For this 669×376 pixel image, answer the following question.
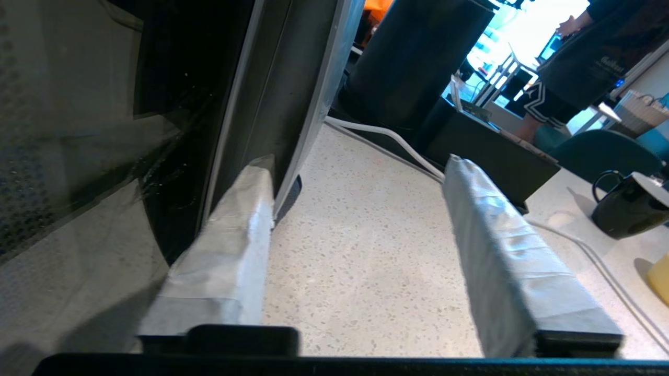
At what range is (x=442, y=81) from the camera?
442mm

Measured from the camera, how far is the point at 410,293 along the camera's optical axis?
12.48 inches

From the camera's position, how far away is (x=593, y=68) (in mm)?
1532

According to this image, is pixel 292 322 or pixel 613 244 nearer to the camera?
pixel 292 322

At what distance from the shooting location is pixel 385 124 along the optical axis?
1.590 feet

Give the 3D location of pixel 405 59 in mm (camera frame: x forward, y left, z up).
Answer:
(429, -90, 163)

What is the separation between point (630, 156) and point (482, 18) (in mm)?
1397

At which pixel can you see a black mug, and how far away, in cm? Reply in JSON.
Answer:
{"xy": [627, 209], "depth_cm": 55.2}

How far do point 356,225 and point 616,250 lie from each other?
488 millimetres

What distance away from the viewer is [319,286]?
281 millimetres

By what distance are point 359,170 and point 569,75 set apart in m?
1.672

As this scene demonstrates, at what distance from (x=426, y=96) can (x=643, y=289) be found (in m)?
0.438

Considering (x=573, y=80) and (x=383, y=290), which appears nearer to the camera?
(x=383, y=290)

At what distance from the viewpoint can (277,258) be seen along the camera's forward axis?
285 mm

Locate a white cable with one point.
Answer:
(407, 147)

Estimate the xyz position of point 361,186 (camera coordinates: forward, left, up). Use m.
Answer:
(0.403, -0.032, 0.001)

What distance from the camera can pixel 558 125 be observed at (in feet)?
5.575

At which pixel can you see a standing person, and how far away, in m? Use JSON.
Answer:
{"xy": [580, 68], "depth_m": 1.558}

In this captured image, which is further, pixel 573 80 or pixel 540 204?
pixel 573 80

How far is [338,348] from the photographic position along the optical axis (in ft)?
0.819
